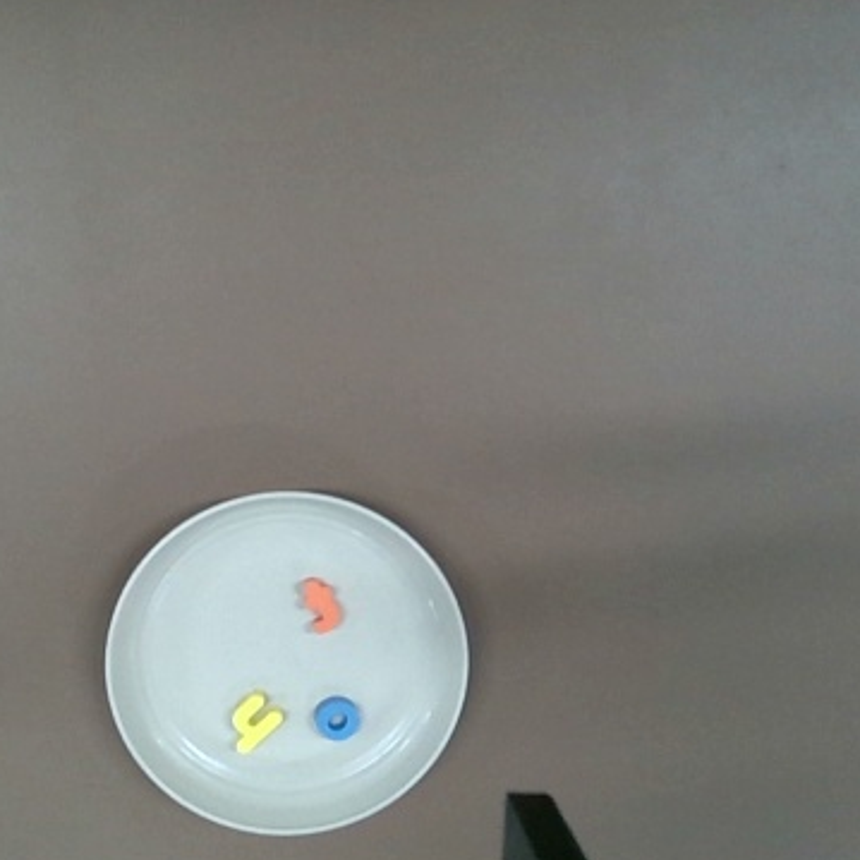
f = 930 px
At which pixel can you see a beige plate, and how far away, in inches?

[178, 614], 20.4 inches

